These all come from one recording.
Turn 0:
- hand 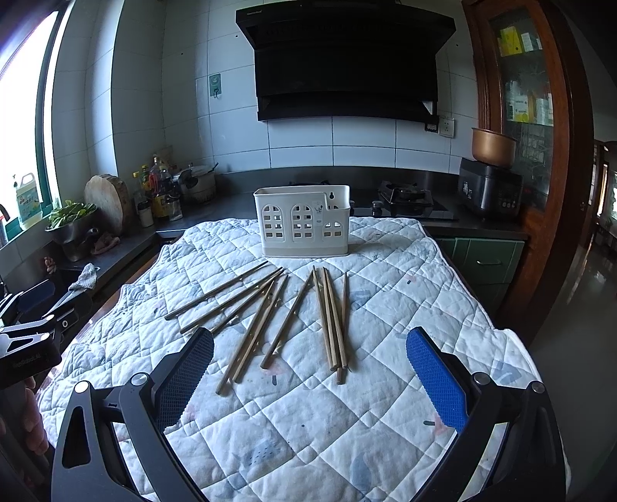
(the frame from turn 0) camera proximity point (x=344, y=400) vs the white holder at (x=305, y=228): point (x=344, y=400)
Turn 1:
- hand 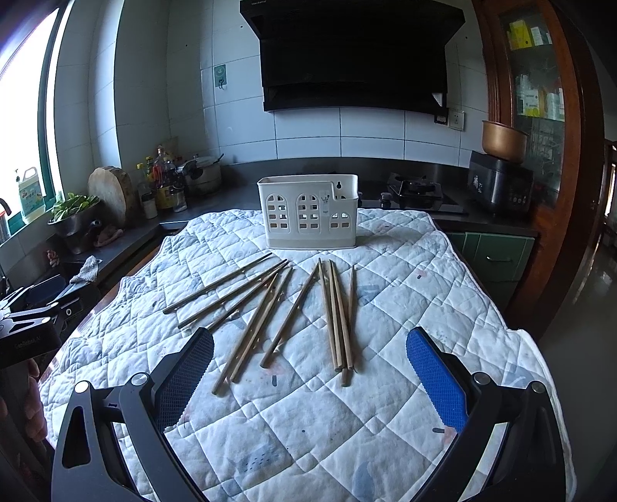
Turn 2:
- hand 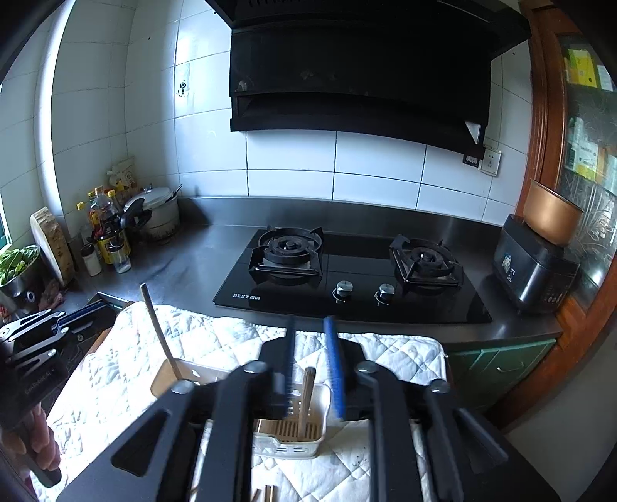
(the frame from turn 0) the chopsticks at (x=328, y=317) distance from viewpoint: 13.6 inches
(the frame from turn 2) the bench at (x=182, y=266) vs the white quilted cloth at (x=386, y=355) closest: the white quilted cloth
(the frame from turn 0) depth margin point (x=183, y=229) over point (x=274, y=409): 23.1 inches
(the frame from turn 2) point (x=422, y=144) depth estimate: 27.8 inches
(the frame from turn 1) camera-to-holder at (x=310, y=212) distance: 17.9 inches
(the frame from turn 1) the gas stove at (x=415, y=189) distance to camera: 34.2 inches
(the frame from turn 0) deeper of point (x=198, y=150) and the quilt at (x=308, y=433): point (x=198, y=150)
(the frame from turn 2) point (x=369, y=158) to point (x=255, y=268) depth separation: 4.1 inches
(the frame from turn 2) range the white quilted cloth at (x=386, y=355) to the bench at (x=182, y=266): 25.0 inches
